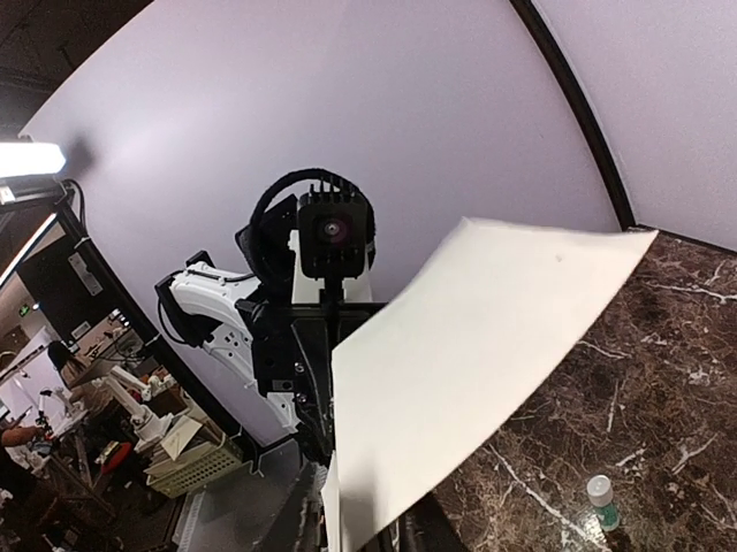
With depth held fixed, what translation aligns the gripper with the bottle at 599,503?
Along its own axes, the gripper should go toward the bottle at 599,503 by 0.223 metres to the right and 0.221 metres down.
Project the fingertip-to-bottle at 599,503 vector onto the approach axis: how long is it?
The gripper's remaining advance to be level with the bottle at 599,503 is 0.098 metres.
